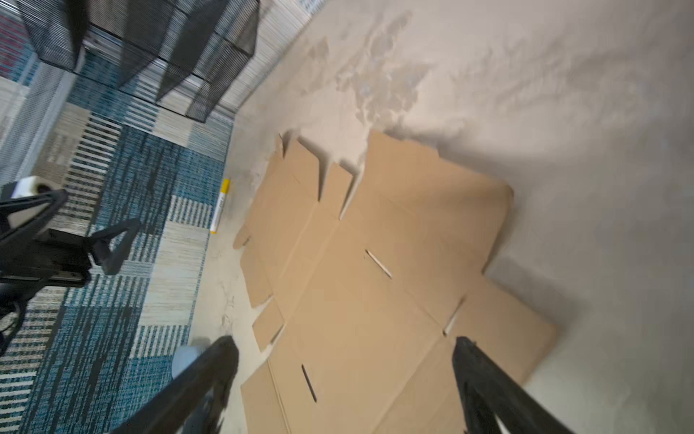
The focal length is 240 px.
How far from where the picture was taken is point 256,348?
0.365 metres

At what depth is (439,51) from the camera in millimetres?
236

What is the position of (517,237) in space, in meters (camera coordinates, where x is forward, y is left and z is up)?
(0.157, -0.112, -0.014)

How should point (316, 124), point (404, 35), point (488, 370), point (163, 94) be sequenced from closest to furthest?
point (488, 370) → point (404, 35) → point (316, 124) → point (163, 94)

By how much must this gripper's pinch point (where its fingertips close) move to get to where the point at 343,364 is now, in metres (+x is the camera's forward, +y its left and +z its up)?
(0.141, 0.000, -0.085)

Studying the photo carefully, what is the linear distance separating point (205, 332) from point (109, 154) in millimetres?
492

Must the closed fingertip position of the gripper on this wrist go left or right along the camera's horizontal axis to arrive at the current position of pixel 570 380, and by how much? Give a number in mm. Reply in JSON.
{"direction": "right", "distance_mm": 118}

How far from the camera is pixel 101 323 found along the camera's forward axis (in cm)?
57.5

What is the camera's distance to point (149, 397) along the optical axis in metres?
0.618

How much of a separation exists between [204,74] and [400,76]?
65.6cm

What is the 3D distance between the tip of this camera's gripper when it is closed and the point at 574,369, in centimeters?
12.6

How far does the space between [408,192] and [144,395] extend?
31.91 inches

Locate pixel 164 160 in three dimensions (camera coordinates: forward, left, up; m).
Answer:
(0.698, 0.512, 0.146)

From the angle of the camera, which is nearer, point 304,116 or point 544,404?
point 544,404

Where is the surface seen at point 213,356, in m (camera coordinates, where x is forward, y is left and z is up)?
(0.082, 0.044, -0.044)

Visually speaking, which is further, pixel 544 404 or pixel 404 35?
pixel 404 35

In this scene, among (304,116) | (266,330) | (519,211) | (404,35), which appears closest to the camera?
(519,211)

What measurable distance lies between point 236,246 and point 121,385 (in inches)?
17.82

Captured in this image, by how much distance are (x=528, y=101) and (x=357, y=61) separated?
0.237 m

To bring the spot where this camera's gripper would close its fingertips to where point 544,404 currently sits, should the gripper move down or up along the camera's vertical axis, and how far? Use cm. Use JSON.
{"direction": "down", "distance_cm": 4.5}

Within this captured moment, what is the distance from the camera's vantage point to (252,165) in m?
0.559

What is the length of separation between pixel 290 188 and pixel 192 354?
1.231 ft

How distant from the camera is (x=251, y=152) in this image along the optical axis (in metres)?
0.584

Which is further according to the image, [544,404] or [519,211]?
[519,211]

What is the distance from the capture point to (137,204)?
2.118 ft

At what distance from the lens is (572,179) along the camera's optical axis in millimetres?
143

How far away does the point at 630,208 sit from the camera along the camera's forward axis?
124mm
